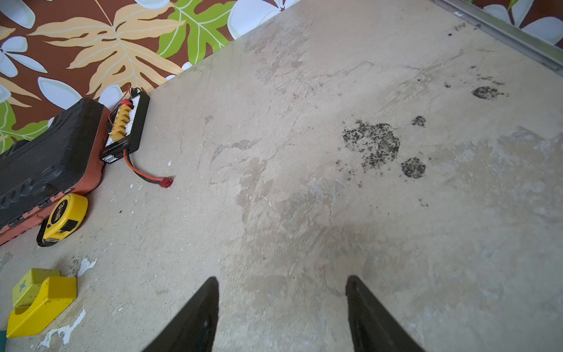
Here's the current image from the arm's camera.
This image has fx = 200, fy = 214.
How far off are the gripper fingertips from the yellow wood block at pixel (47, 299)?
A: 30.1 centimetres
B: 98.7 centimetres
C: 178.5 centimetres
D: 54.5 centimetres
A
